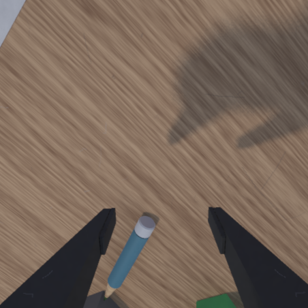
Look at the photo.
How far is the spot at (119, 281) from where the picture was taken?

The spot at (119, 281) is at a depth of 22.3cm.

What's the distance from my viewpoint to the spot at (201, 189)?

Along the camera's viewing axis, the spot at (201, 189) is 18.5cm out.

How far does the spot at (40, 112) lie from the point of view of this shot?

The image puts the spot at (40, 112) at a depth of 18.1cm.

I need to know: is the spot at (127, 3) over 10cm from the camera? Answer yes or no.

yes

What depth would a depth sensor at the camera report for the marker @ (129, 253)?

The camera sees the marker @ (129, 253) at a depth of 20.5cm.

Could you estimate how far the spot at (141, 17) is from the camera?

The z-distance from the camera to the spot at (141, 17) is 14.3cm.

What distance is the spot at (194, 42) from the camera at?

The camera is separated from the spot at (194, 42) by 14.4cm.

